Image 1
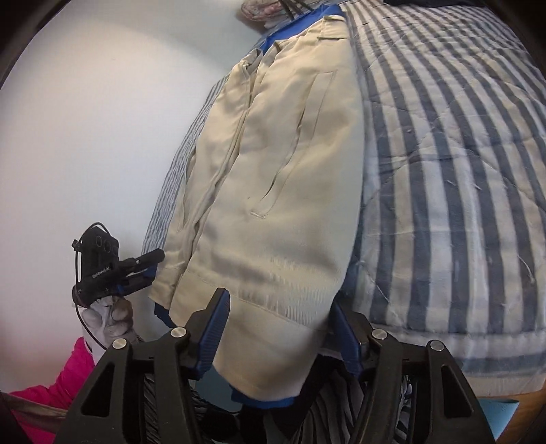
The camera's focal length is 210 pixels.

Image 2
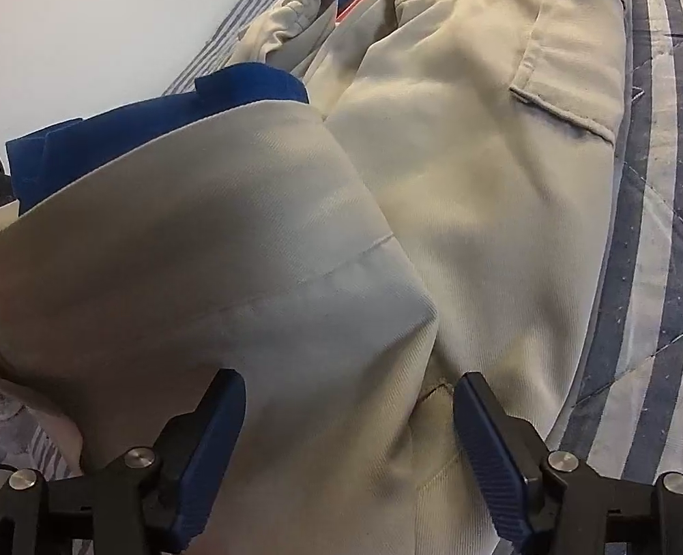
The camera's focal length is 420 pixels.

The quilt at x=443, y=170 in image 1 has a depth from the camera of nine centimetres.
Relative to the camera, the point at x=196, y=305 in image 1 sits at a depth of seventeen centimetres.
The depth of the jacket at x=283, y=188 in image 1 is sixteen centimetres.
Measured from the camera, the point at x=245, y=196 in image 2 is ten centimetres away.
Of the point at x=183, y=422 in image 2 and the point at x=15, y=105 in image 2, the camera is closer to the point at x=183, y=422 in image 2.
